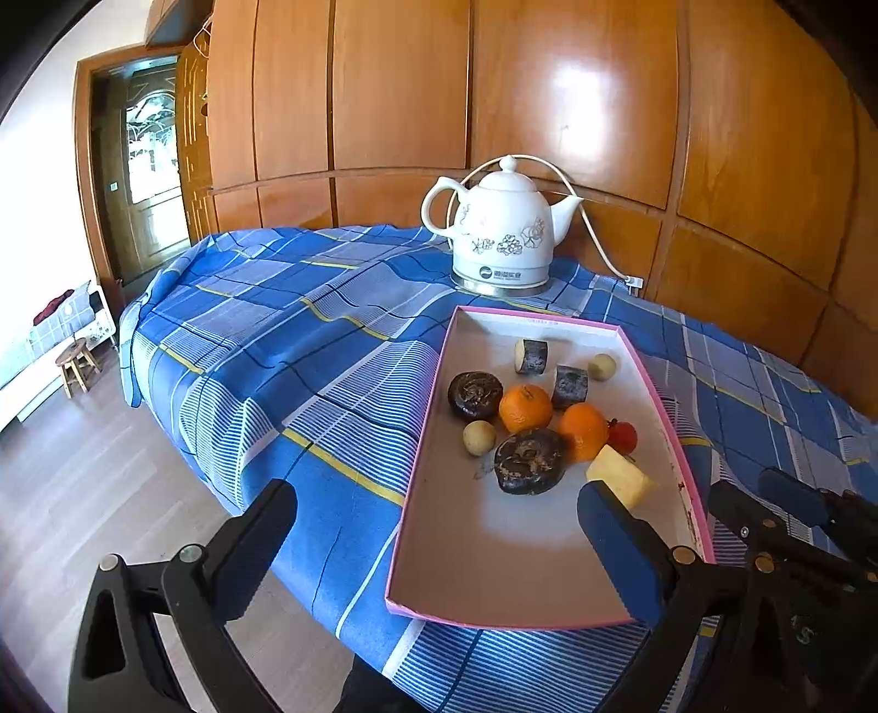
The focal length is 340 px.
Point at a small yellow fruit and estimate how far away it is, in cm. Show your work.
Pixel: (480, 436)
Edges: (471, 422), (486, 452)
Span in the image = √((486 − 471)² + (452 − 422)²) = 34 px
Real span ≈ 2.3 cm
Depth = focal length × real span / span in the image = 340 × 2.3 / 34 = 23.0 cm
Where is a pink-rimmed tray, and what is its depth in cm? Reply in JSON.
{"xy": [486, 558], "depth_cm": 17.2}
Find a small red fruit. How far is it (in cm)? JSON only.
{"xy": [623, 436], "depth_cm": 22.0}
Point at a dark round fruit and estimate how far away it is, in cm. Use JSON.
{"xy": [528, 461], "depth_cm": 19.5}
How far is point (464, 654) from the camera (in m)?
0.142
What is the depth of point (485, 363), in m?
0.319
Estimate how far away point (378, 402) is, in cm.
27.7
